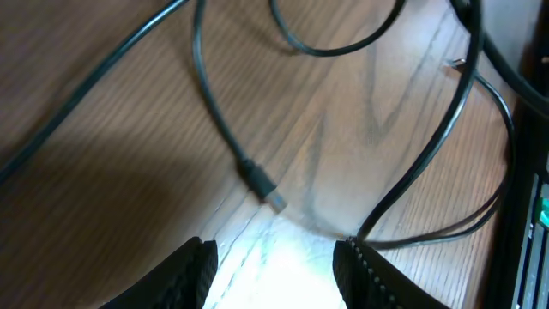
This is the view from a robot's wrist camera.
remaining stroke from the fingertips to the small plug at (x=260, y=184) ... 7.1 centimetres
